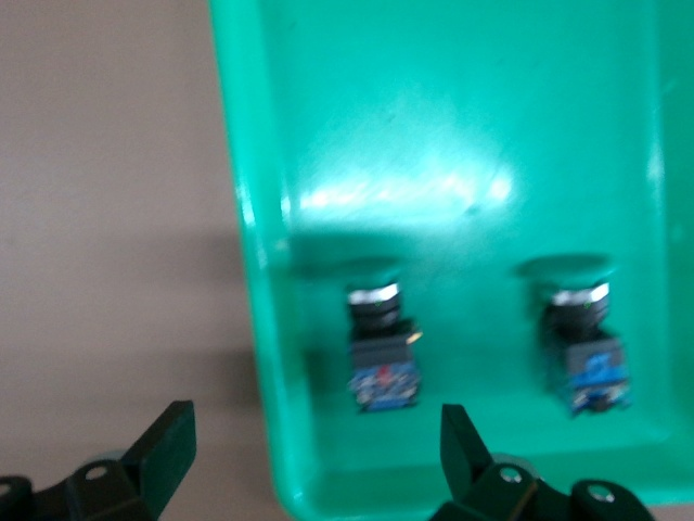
wrist-cam TCP alignment to the green tray near x=435, y=130 = 0.060 m right, 0.124 m up
forward distance from the jaw tips along the tool axis to the green tray near x=435, y=130 = 0.086 m
